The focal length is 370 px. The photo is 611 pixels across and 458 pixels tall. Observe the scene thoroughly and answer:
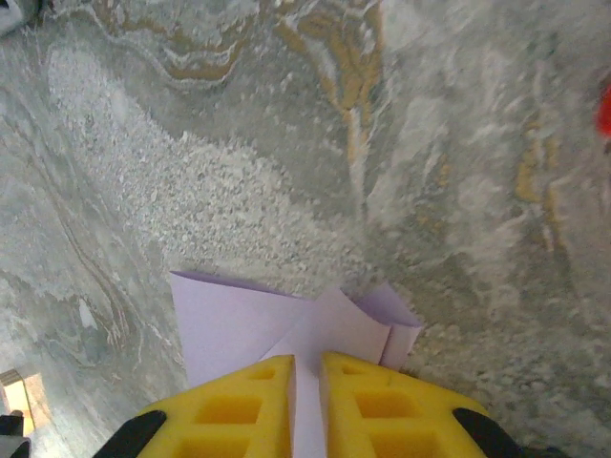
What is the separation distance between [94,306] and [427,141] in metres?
0.190

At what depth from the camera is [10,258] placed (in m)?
0.286

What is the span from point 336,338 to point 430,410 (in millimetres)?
29

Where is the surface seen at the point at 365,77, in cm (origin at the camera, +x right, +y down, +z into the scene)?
(1.1, -2.9, 7.2)

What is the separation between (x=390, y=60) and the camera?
68 mm

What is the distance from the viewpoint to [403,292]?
7.7 centimetres

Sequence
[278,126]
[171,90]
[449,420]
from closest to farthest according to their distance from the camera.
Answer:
[449,420], [278,126], [171,90]

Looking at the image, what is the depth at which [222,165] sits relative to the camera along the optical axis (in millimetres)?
103

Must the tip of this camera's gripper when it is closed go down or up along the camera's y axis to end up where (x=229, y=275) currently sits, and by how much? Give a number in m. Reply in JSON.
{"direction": "up", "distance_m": 0.022}

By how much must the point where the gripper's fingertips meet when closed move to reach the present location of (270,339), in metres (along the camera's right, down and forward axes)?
(-0.011, -0.005, 0.011)

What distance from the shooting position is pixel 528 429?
0.219ft

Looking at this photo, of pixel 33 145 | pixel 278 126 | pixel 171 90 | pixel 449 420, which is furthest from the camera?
pixel 33 145

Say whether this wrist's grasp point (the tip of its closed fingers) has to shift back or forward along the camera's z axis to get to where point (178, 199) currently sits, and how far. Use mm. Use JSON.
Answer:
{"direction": "forward", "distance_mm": 28}

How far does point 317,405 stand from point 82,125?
14.4 centimetres

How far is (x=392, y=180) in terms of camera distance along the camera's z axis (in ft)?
0.239

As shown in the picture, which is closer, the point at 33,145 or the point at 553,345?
the point at 553,345

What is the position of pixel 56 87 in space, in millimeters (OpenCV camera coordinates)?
(-110, -63, 162)

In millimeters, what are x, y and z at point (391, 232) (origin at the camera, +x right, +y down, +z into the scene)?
(17, 1, 75)

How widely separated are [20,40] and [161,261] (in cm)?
13.8

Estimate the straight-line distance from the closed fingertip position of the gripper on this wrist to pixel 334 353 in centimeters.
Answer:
1.0

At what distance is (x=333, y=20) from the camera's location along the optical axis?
0.240ft

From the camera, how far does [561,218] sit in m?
0.057

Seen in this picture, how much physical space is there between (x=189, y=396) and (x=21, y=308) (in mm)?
311

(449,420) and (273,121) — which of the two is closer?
(449,420)

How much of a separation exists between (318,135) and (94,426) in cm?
26.1

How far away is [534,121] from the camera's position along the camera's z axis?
0.056m

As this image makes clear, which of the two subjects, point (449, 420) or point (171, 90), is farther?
point (171, 90)
